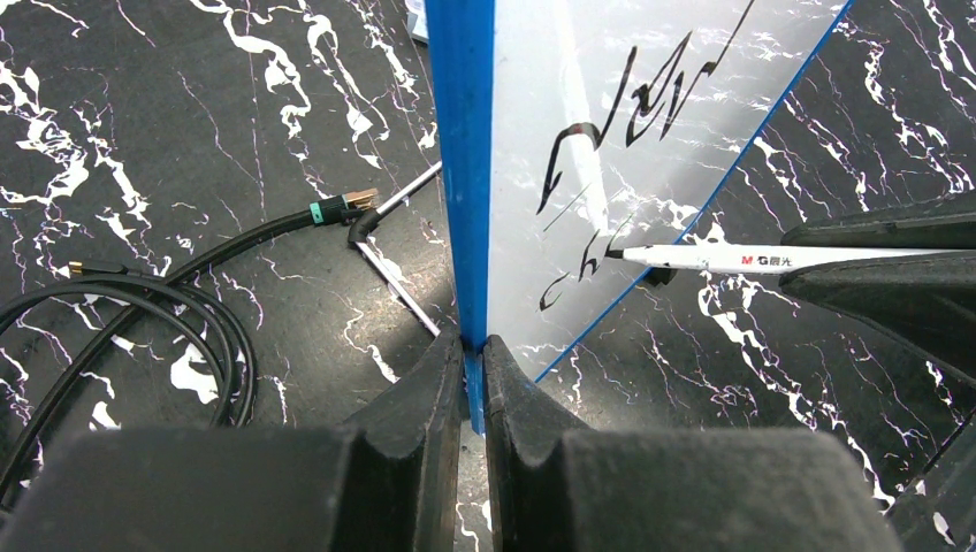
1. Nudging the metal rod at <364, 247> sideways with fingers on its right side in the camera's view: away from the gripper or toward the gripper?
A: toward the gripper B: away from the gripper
B
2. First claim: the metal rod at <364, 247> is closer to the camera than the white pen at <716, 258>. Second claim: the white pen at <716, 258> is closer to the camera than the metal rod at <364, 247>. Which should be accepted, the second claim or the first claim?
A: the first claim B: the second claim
B
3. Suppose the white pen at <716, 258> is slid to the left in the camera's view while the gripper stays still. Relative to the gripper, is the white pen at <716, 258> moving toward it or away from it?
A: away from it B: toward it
B
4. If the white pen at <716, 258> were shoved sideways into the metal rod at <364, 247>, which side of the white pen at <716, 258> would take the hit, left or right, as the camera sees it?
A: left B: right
A
